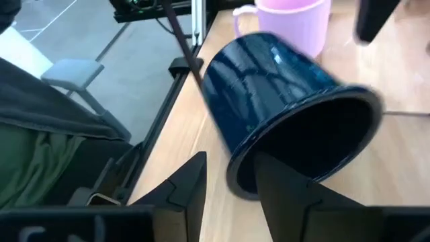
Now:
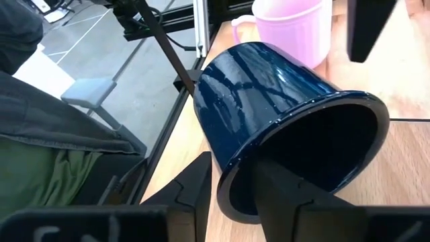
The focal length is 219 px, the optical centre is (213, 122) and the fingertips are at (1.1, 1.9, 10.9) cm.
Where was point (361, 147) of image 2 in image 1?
[355, 138]
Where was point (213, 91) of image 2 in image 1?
[222, 79]
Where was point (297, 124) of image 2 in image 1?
[303, 114]
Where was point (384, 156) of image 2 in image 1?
[373, 146]
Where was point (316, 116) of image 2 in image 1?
[320, 107]
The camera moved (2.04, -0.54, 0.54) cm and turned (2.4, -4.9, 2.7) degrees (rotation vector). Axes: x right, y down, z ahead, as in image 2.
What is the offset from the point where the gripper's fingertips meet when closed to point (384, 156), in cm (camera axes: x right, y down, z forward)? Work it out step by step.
Same point in image 1: (373, 146)
Lens distortion: small
Without the rotation = (373, 146) rotated by (-2.4, 4.9, -2.7) degrees = (406, 149)
Parallax in x = 406 - 384 = 22 px
Pixels from centre = 406 - 213 = 193 px
Depth = (focal length * move right - pixels from centre * move ahead) / parallax = (219 * 2.04 - 193 * 0.54) / 22 = (446.76 - 104.22) / 22 = 342.54 / 22 = 15.6 cm
Right of the camera ~ 12.4 cm
Down from the camera ~ 2.5 cm
From the fingertips = (right, down, depth) - fingertips = (12.4, 2.5, 15.6) - (1.1, 1.9, 10.9) = (11.3, 0.6, 4.7) cm
If I closed now, would that point be between the fingertips? no
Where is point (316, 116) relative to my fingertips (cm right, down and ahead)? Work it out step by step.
Same point in image 1: (320, 107)
Lens distortion: small
Without the rotation = (320, 107) rotated by (-2.4, 4.9, -2.7) degrees = (343, 110)
Parallax in x = 343 - 316 = 27 px
Pixels from centre = 343 - 213 = 130 px
Depth = (focal length * move right - pixels from centre * move ahead) / parallax = (219 * 2.04 - 130 * 0.54) / 27 = (446.76 - 70.2) / 27 = 376.56 / 27 = 13.9 cm
Right of the camera = (x - centre x) * depth / focal length = (316 - 213) * 13.9 / 219 = 6.5 cm
Down from the camera = (y - centre y) * depth / focal length = (116 - 122) * 13.9 / 219 = -0.4 cm
From the fingertips = (right, down, depth) - fingertips = (6.5, -0.4, 13.9) - (1.1, 1.9, 10.9) = (5.4, -2.3, 3.0) cm
If I closed now, would that point be between the fingertips? no
